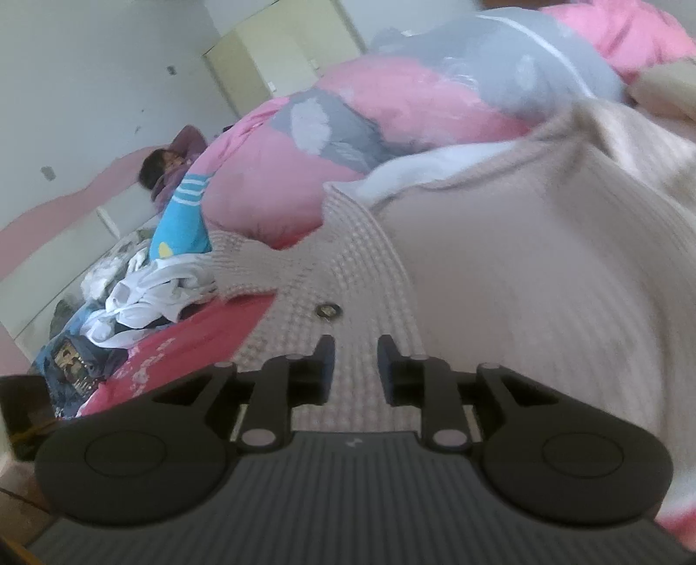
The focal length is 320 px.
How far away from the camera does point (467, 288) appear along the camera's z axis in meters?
0.26

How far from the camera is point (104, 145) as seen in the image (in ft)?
4.12

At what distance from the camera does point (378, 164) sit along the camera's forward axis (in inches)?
23.75

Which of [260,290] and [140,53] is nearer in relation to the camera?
[260,290]

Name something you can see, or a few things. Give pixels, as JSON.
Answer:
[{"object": "dark button", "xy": [329, 309]}]

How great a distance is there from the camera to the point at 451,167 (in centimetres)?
47.0

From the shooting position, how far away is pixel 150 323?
594 mm

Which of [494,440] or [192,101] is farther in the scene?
[192,101]

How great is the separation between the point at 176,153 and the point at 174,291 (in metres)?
1.11

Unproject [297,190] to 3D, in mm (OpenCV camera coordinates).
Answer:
(-105, -155, 591)

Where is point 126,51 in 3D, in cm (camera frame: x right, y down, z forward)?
(-150.6, -146.9, 138.1)

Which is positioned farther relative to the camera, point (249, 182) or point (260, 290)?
point (249, 182)

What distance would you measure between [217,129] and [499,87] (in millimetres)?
2227

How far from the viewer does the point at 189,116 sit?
1862 mm

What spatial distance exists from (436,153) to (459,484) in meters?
0.51

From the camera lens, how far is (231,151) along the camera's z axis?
651 millimetres

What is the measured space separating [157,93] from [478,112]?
211.9 cm

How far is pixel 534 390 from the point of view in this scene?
72 millimetres
